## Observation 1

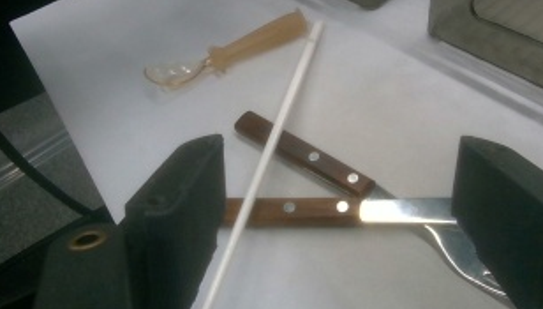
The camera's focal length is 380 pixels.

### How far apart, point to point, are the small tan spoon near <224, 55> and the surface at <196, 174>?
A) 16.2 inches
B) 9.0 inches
B)

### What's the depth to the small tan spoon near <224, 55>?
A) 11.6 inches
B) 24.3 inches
A)

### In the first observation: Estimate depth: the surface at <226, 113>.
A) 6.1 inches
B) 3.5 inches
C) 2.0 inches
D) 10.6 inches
D)

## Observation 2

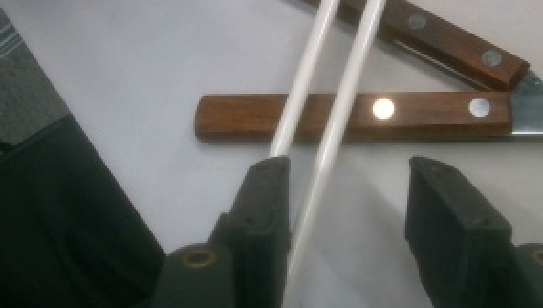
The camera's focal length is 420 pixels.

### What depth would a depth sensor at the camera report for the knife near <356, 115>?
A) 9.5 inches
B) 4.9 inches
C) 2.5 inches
B)

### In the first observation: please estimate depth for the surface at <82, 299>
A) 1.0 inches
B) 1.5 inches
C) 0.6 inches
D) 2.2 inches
D)

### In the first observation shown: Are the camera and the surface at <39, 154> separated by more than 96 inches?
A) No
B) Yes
A)

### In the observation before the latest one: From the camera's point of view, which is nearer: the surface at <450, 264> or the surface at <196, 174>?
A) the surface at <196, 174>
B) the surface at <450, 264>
A)

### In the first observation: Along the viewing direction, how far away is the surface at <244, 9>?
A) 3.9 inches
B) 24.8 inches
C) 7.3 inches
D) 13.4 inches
D)

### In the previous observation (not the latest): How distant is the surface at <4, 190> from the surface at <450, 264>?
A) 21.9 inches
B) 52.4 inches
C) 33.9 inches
B)

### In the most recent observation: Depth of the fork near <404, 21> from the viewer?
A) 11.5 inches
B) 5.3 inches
B)

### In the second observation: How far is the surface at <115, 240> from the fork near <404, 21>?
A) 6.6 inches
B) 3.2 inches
A)

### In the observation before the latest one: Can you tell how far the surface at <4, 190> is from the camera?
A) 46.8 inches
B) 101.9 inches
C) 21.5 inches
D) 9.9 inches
A)

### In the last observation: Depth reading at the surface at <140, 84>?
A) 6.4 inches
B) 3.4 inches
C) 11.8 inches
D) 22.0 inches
A)

